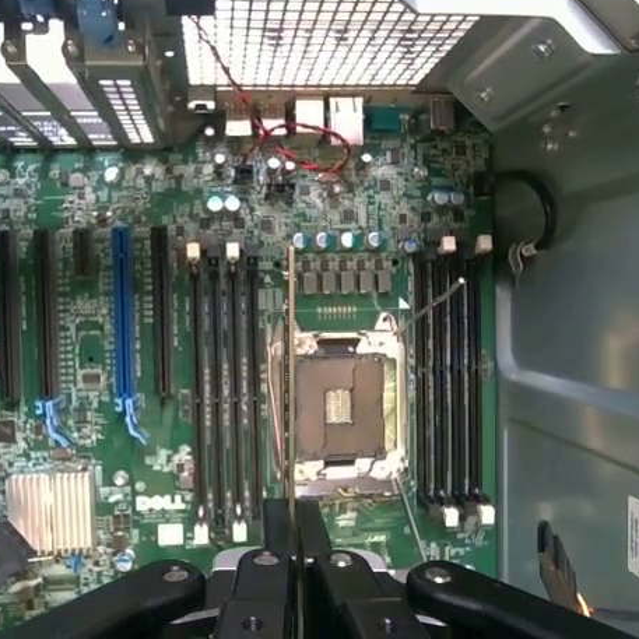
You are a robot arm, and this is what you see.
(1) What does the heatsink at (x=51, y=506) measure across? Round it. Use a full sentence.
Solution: A gripper closing on the heatsink at (x=51, y=506) needs an opening of about 4 cm.
